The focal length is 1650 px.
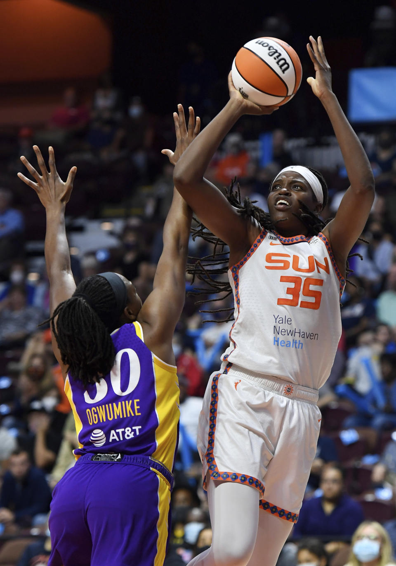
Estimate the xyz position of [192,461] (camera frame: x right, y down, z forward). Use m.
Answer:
(-0.06, 1.75, 16.20)

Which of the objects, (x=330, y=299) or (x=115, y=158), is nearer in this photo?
(x=330, y=299)

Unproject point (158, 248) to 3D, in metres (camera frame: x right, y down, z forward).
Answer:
(-0.54, -0.46, 22.33)

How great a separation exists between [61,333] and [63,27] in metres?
28.3

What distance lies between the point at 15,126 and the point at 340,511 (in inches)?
816

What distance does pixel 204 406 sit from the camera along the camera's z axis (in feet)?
23.9

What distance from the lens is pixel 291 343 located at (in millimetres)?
6883

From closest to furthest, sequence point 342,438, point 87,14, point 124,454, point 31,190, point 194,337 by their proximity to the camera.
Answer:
point 124,454, point 342,438, point 194,337, point 31,190, point 87,14

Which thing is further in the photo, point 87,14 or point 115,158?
point 87,14

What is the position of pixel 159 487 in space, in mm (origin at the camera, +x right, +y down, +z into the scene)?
(-149, 797, 6441)

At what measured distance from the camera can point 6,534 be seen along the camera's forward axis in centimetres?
1412

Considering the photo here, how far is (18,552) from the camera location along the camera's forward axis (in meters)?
13.3

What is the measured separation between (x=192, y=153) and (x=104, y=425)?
3.90ft

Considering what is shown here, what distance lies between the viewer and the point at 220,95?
2697 cm

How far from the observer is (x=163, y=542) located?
6.45 meters

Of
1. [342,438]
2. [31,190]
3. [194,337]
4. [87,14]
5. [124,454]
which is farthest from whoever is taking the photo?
[87,14]

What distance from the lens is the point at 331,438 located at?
15.3m

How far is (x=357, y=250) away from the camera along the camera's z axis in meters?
20.0

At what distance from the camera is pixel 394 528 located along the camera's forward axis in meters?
12.5

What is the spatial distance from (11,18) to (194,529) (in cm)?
2228

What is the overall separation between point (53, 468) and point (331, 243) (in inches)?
393

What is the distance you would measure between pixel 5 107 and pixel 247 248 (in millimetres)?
27871

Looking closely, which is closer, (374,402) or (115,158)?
(374,402)
